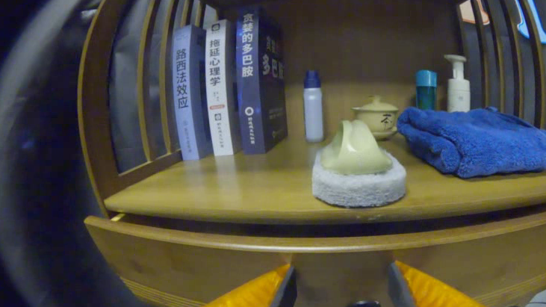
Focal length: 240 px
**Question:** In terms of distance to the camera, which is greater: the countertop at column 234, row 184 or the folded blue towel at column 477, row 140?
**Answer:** It would be the countertop.

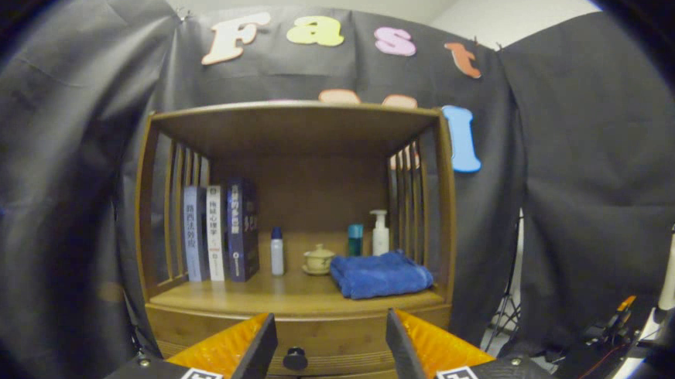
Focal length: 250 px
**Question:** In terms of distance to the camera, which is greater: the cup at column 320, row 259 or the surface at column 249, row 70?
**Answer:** It would be the surface at column 249, row 70.

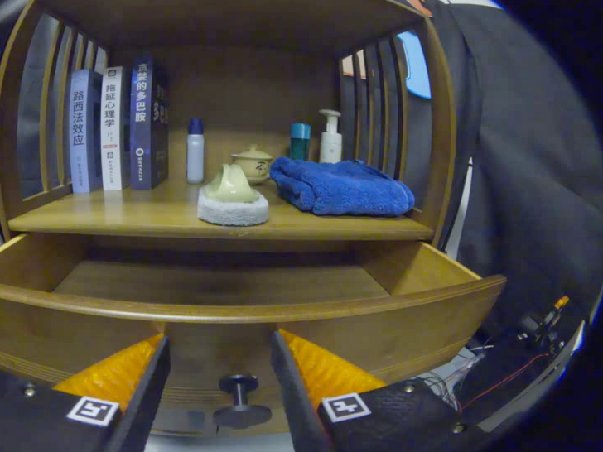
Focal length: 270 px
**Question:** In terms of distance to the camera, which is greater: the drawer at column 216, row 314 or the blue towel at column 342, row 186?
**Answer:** It would be the blue towel.

